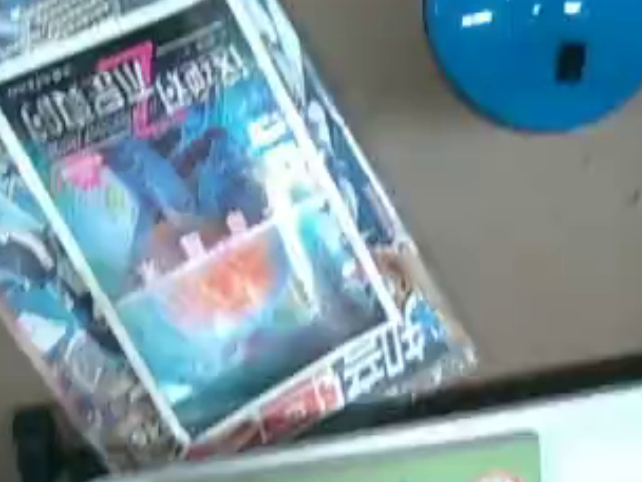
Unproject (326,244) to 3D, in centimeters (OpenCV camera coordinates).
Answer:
(0.3, 0.3, 45.4)

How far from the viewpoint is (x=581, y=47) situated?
0.44 m

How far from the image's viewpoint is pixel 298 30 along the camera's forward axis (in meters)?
0.46

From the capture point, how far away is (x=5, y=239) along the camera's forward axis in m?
0.44

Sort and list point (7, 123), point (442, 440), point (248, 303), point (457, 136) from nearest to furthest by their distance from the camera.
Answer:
1. point (442, 440)
2. point (7, 123)
3. point (248, 303)
4. point (457, 136)

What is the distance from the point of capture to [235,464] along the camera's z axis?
349mm

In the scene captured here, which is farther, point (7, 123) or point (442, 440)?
point (7, 123)

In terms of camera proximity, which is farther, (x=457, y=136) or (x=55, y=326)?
(x=457, y=136)

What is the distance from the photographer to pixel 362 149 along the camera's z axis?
18.39 inches

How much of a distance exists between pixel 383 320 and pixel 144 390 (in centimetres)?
13.9

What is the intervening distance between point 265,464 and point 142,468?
13.3cm

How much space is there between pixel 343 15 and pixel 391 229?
0.390ft

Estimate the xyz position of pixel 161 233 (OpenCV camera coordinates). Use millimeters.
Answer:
(-81, -3, 425)

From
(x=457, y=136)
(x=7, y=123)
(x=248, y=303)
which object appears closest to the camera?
(x=7, y=123)

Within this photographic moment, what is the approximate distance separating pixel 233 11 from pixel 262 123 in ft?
0.19

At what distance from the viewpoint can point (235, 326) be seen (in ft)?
1.43

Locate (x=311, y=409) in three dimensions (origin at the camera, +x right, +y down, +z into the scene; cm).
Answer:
(-0.5, 9.6, 45.9)

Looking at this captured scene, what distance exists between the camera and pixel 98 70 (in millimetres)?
421

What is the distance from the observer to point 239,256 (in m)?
0.44

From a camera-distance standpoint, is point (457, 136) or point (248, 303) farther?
point (457, 136)

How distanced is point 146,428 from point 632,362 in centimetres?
29.2

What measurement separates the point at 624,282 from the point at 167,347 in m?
0.27

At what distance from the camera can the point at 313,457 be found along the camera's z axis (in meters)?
0.34
